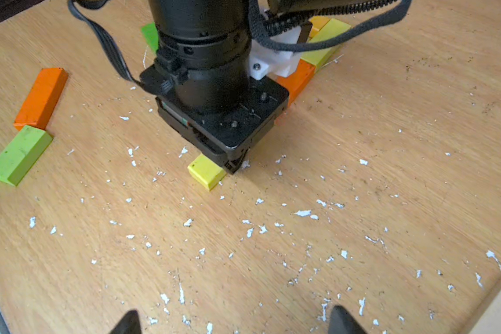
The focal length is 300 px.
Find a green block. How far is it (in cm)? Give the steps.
Position in the image: (16, 160)
Edge pixels: (7, 145), (32, 165)
Apparent span = √((32 - 7)² + (165 - 145)²) = 32 px
Physical span ≈ 3.5 cm
Distance = focal length × physical span / apparent span = 300 × 3.5 / 32 = 32.8 cm
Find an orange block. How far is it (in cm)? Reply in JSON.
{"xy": [36, 110], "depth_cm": 34.3}
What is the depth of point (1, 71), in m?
0.408
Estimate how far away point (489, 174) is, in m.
0.278
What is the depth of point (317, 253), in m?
0.251
